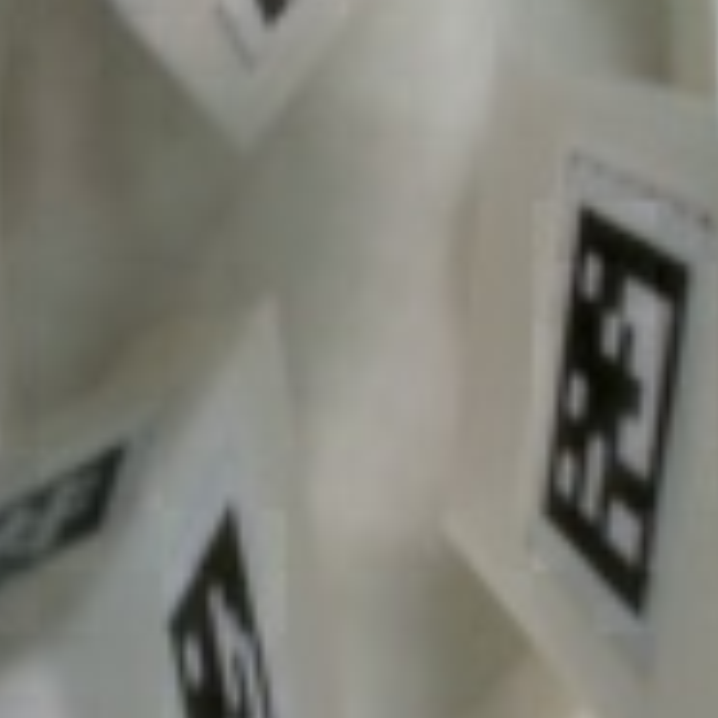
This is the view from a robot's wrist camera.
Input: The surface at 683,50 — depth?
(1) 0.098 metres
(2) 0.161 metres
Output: (2) 0.161 metres
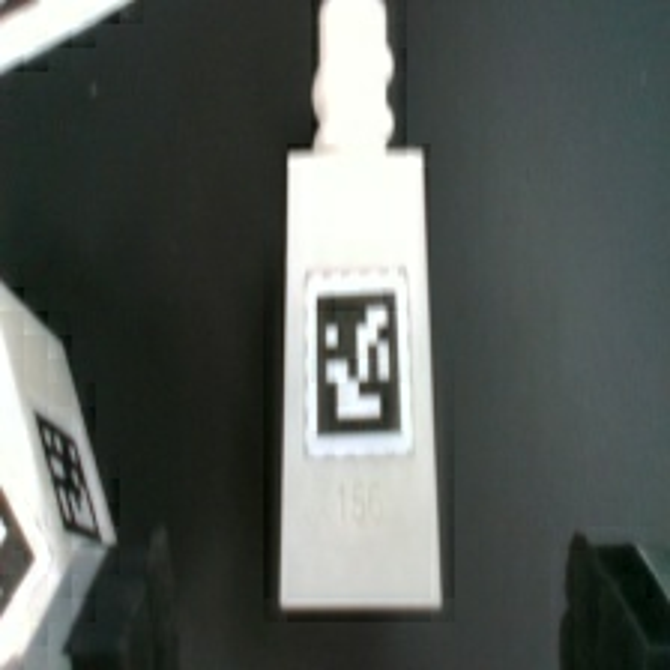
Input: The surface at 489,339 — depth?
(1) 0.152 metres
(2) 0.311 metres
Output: (1) 0.152 metres
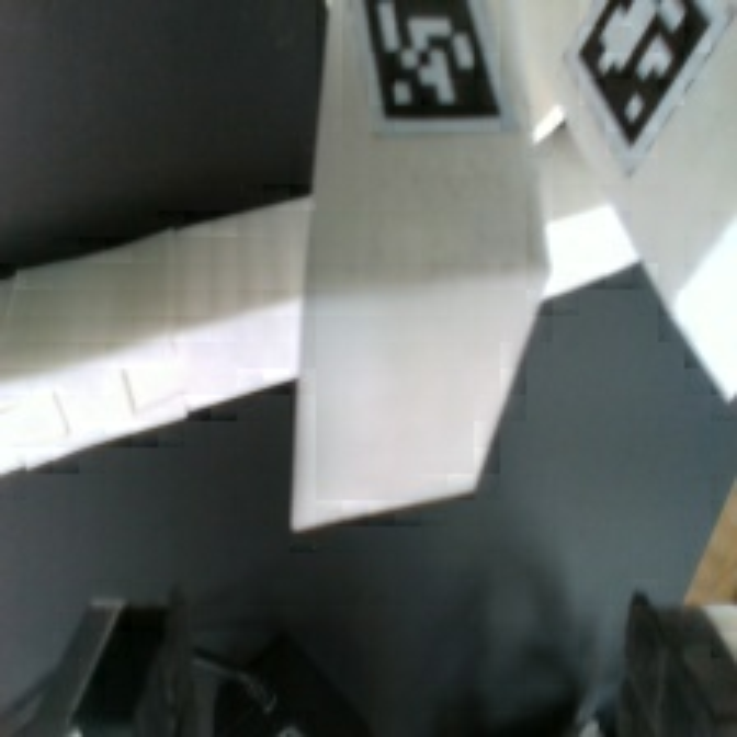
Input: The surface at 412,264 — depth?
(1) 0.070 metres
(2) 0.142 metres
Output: (1) 0.070 metres
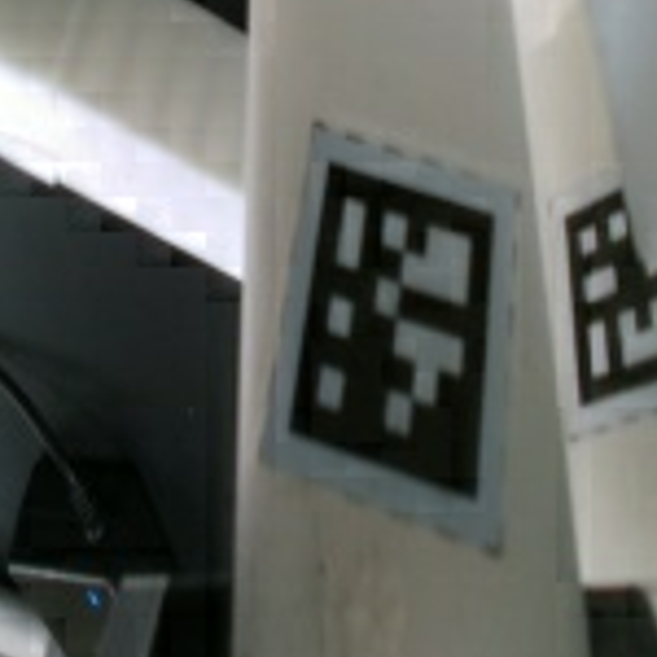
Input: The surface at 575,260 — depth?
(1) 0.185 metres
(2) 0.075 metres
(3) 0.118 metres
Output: (3) 0.118 metres
